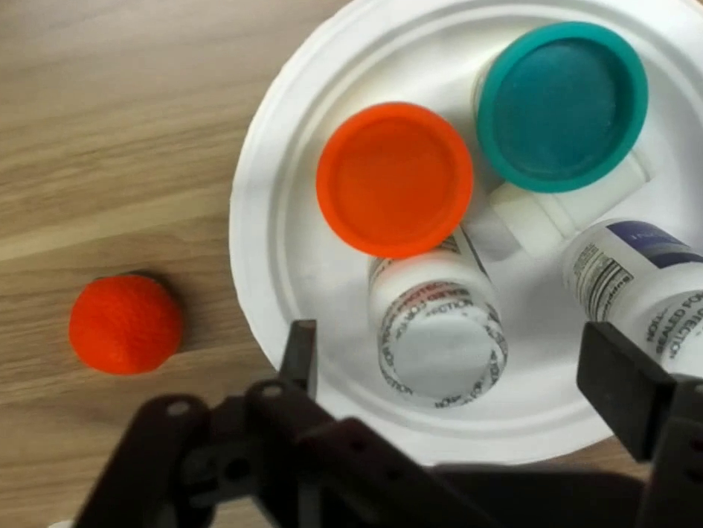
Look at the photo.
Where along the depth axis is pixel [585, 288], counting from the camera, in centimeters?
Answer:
21.4 cm.
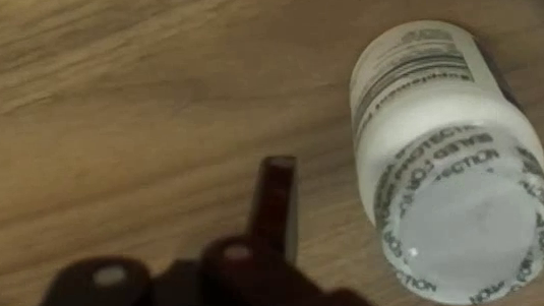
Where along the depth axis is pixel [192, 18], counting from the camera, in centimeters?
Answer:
22.7 cm.
